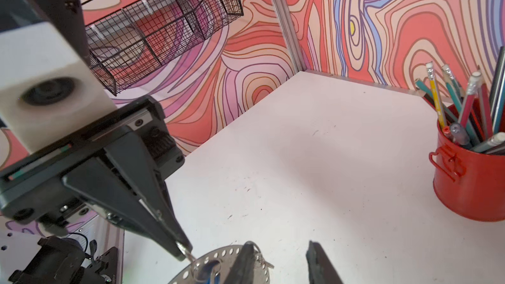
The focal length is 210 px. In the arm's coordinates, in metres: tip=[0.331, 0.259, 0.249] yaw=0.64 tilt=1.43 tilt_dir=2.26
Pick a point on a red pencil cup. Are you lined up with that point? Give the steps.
Red pencil cup: pixel (479, 183)
Spot straight below the gripper: below the picture
Gap right in the picture ≈ 0.186 m
Gap up in the picture ≈ 0.112 m
Picture right, in the arm's axes = (cos(yaw), sin(yaw)) = (cos(0.64), sin(0.64)) = (0.802, 0.597)
Picture up, in the arm's axes = (-sin(yaw), cos(yaw)) = (-0.597, 0.802)
Move = gap right * picture right + gap up * picture up = 0.186 * (0.802, 0.597) + 0.112 * (-0.597, 0.802) = (0.082, 0.201) m
Target = tip + move = (0.331, 0.259) + (0.082, 0.201) = (0.413, 0.460) m
Length of the move = sqrt(0.082^2 + 0.201^2) = 0.217 m
Lined up (within 0.02 m)? 0.217 >= 0.02, so no
